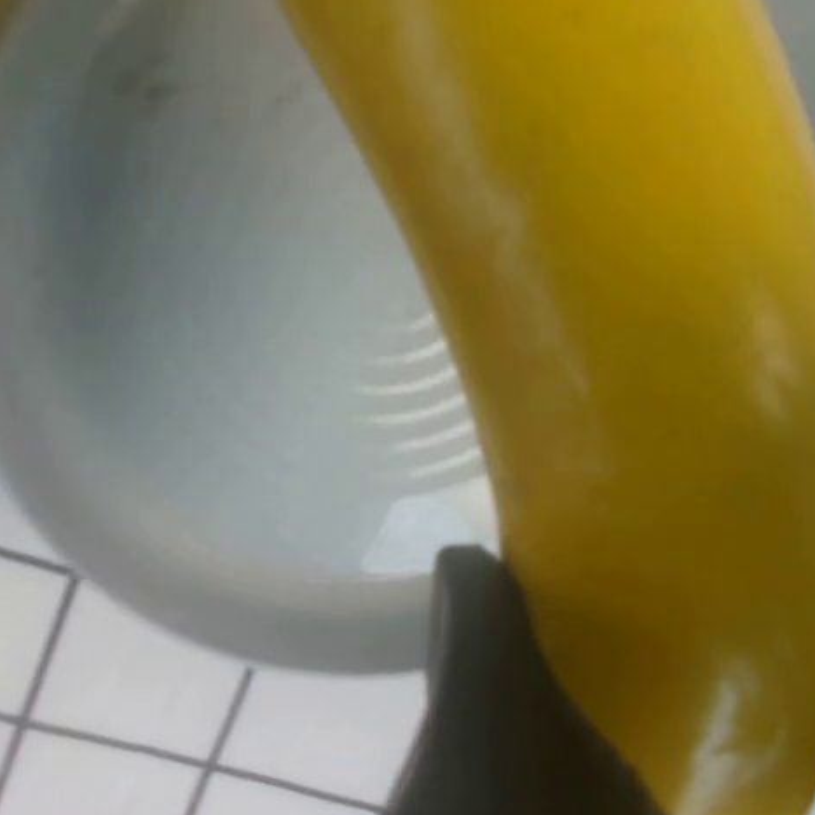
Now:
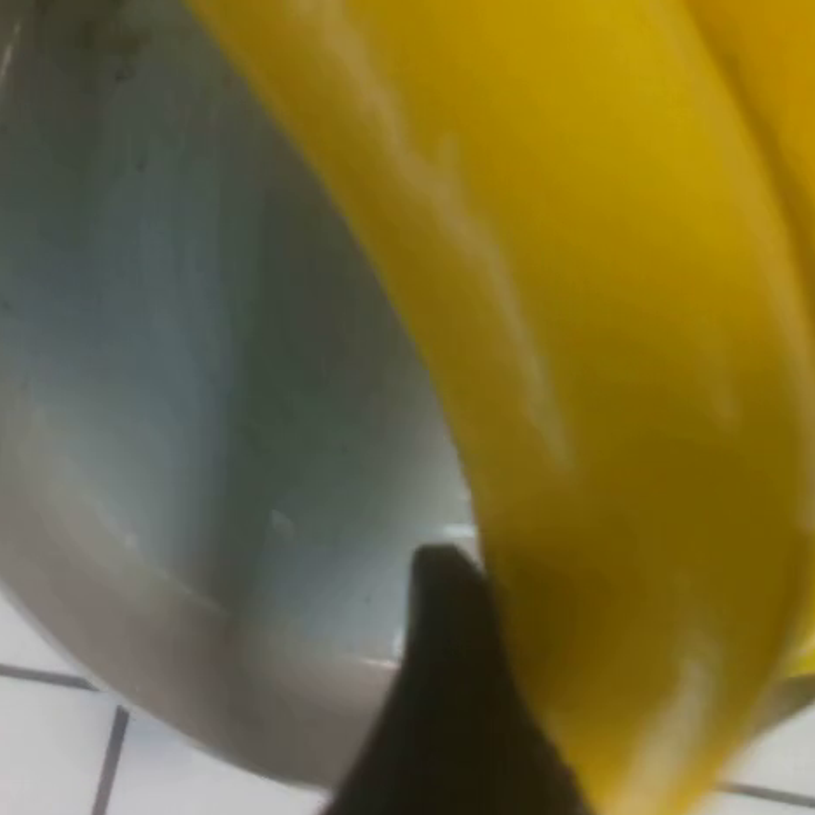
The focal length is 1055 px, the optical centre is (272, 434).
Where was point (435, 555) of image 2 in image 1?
on the gripper
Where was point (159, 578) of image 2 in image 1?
[120, 495]
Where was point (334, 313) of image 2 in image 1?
[278, 309]
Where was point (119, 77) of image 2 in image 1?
[140, 114]
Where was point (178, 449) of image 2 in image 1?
[148, 397]
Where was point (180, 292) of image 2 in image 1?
[165, 277]
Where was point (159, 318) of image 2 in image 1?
[146, 295]
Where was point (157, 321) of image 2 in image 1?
[145, 297]
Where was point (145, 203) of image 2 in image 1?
[147, 208]
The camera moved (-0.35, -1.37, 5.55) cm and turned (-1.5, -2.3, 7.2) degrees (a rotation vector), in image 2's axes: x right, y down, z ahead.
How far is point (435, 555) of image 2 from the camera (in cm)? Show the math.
Same point in image 1: it moves with the camera, so can't triangulate
Depth by eye ≈ 11.3 cm
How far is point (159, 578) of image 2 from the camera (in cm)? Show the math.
Same point in image 1: (120, 495)
Lens distortion: small
Without the rotation = (120, 495) rotated by (1.5, 2.3, -7.2) degrees = (170, 483)
Disparity in y = 483 - 578 = -95 px
Pixels from centre = 483 - 434 = 49 px
Depth = (focal length · move down - pixels from centre · move ahead) / disparity = (1055 · (-1.37) - 49 · 5.55) / (-95) = (-1445.35 - 271.95) / (-95) = -1717.3 / (-95) = 18.1 cm
